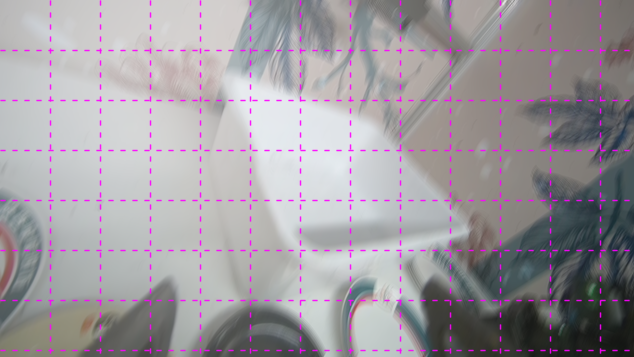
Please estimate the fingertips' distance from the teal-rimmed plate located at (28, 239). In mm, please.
288 mm
